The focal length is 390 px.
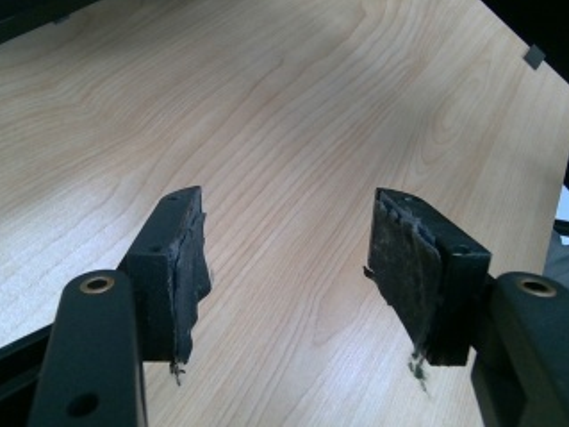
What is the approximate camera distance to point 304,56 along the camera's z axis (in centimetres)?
29.3

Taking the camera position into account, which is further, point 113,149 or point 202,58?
point 202,58

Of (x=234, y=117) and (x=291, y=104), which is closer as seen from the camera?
(x=234, y=117)

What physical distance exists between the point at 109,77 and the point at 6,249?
10.9 centimetres

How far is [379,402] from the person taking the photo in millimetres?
207

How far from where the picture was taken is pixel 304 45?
29.9 cm

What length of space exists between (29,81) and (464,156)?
317 millimetres

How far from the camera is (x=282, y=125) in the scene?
255 mm

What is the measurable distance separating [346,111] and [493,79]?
21.9 cm

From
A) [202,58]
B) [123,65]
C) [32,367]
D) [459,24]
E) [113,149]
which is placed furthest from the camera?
[459,24]

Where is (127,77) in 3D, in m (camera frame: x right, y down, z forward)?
(-0.090, -0.078, 0.215)

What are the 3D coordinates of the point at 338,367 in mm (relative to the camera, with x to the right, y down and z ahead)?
(27, 80, 204)

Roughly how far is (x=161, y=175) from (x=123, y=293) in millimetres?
143

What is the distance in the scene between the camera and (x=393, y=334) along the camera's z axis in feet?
0.749

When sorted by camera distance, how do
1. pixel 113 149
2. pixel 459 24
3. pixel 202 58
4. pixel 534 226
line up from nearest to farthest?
pixel 113 149 → pixel 202 58 → pixel 534 226 → pixel 459 24

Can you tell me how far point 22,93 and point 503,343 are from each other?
0.720ft

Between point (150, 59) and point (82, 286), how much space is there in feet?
0.647

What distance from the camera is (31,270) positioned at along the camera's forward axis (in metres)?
0.155

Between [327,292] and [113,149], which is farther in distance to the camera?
[327,292]

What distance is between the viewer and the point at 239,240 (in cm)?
20.7

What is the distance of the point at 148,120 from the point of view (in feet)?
0.688

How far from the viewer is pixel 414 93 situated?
0.339 m

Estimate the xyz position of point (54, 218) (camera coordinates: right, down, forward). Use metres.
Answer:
(-0.105, 0.002, 0.167)
